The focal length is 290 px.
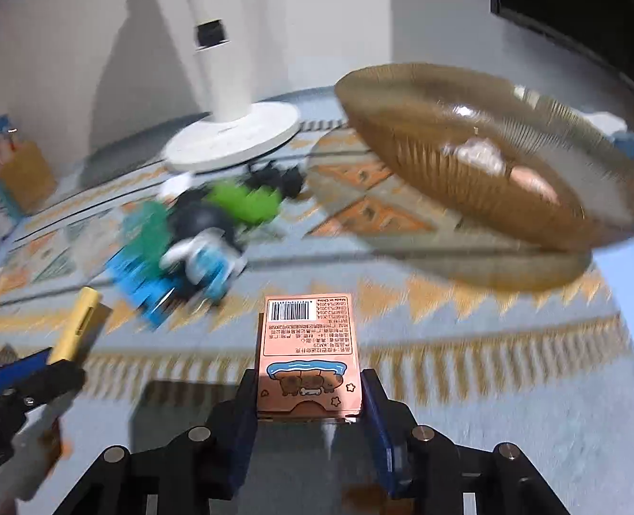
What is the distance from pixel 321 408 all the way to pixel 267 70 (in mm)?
401

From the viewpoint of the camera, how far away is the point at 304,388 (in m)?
0.10

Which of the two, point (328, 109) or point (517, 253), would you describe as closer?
point (517, 253)

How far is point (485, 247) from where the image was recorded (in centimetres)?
17.1

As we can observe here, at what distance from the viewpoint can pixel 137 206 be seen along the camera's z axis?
0.25 m

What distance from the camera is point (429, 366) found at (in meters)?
0.12

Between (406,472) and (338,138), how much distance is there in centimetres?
28.5

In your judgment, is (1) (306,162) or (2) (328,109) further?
(2) (328,109)

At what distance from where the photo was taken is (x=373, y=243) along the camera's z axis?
18.0cm

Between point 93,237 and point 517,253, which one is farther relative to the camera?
point 93,237

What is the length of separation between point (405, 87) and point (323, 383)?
0.957 feet

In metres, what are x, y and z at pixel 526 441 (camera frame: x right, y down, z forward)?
(0.100, 0.080, 0.090)

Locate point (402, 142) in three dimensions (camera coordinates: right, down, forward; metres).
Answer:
(0.040, -0.055, 0.127)

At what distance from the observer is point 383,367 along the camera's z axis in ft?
0.42

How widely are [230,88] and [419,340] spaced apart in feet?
1.04

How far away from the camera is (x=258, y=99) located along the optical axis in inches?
14.53

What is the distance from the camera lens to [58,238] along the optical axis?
24.9 centimetres

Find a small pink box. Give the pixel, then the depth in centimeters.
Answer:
[306, 351], 11.3 centimeters

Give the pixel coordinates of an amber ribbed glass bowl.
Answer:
(485, 165)
